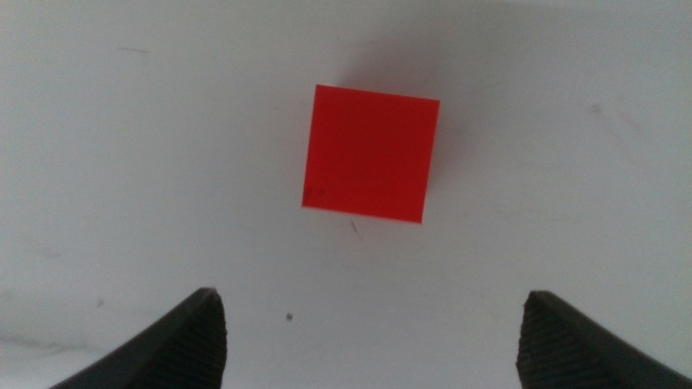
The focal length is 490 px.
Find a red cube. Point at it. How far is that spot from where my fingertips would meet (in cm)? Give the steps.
Where the fingertips would meet: at (368, 328), depth: about 11.9 cm
Red cube: at (373, 128), depth: about 19.0 cm
Forward = object depth - fingertip depth = 19.0 - 11.9 = 7.1 cm
Right of the fingertips: about 0.6 cm
Down from the fingertips: about -5.9 cm
Distance = sqrt(forward^2 + right^2 + down^2) = sqrt(7.1^2 + 0.6^2 + (-5.9)^2) = 9.3 cm
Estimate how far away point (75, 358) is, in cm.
26.3
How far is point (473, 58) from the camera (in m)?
0.231
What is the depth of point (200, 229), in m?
0.252
